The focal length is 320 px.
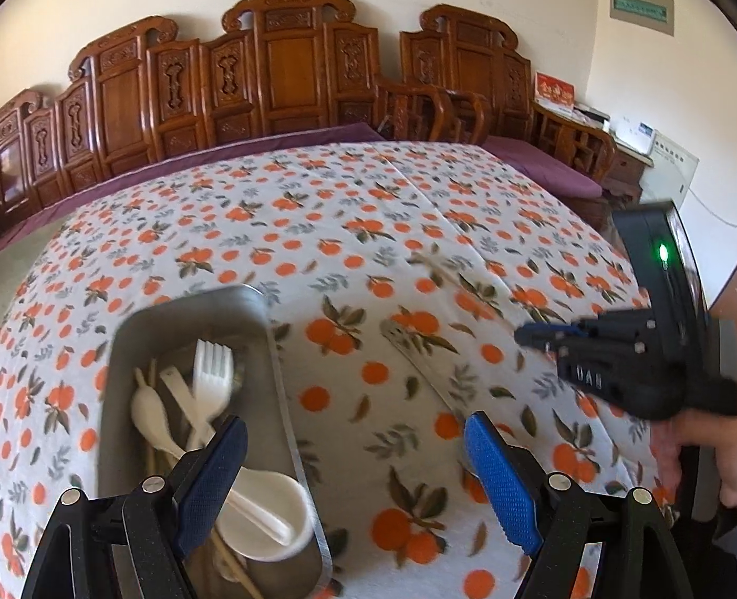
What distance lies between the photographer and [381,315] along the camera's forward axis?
282 mm

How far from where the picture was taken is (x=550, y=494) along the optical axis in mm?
64

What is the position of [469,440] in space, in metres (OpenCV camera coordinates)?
(0.039, 0.052, 0.109)

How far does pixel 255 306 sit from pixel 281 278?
8.5cm

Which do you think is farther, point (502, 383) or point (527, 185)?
point (527, 185)

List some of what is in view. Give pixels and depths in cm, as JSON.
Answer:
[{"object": "fork", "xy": [211, 379], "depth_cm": 17.9}]

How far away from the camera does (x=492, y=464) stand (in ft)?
0.290

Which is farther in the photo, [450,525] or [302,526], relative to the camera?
[450,525]

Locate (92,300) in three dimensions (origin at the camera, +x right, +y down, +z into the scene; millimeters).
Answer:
(-326, -9, 281)

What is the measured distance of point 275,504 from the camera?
0.454 ft

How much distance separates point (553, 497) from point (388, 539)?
130mm

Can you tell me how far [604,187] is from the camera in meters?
1.155

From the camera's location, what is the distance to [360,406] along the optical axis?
0.709 ft

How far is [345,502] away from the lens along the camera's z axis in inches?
6.54

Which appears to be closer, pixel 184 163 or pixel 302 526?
pixel 302 526

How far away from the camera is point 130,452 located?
0.498 ft

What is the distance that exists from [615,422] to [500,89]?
1568 mm

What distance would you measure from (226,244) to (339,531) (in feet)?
1.062
